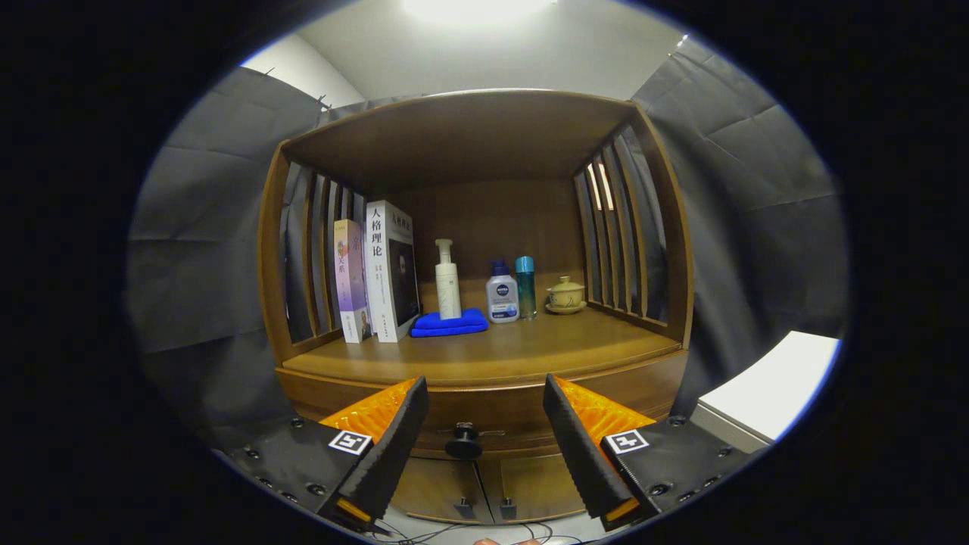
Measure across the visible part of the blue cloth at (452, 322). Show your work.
True size ≈ 12.8 cm
Edge pixels: (413, 327), (485, 318)
Apparent size = √((485 − 413)² + (327 − 318)²) = 73 px
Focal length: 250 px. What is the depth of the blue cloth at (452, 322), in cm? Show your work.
Distance from the camera = focal length × true size ÷ apparent size = 250 × 12.8 ÷ 73 = 43.8 cm
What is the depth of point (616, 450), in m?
0.057
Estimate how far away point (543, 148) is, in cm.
39.4
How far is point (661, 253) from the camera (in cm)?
87.4
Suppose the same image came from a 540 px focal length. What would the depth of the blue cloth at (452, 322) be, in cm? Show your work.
Distance from the camera = focal length × true size ÷ apparent size = 540 × 12.8 ÷ 73 = 94.7 cm
